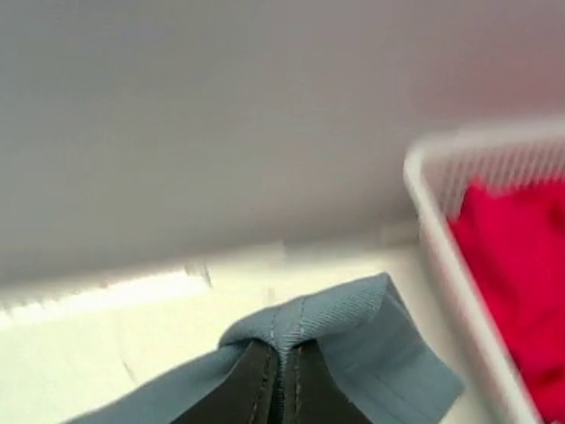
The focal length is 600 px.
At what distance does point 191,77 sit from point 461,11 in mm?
182

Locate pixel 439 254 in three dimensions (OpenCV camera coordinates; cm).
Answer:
(11.7, 3.1, 43.9)

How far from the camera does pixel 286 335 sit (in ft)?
0.44

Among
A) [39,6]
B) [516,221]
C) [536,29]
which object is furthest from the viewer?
[516,221]

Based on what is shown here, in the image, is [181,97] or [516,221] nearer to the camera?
[181,97]

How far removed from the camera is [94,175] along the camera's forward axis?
1.432 ft

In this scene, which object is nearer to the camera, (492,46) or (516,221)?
(492,46)

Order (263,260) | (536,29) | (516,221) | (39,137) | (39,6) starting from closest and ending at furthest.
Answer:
(39,6) < (39,137) < (536,29) < (516,221) < (263,260)

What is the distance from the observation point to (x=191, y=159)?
1.473 ft

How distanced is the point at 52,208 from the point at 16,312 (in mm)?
98

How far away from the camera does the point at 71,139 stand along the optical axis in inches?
15.99

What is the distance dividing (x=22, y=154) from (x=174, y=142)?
0.10 meters

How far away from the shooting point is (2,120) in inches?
15.00

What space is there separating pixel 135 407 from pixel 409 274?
1.319ft

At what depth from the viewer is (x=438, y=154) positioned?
0.49m

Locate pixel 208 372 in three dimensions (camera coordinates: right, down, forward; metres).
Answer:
(-0.019, 0.040, 0.148)

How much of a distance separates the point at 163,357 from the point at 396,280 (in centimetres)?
21.0

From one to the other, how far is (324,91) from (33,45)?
18.6 cm

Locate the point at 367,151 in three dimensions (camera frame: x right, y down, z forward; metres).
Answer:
(0.069, -0.048, 0.493)

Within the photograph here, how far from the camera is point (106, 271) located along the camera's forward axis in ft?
1.69

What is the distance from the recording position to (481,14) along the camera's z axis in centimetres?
41.2

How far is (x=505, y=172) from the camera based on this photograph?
1.716 feet

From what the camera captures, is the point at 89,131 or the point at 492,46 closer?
the point at 89,131
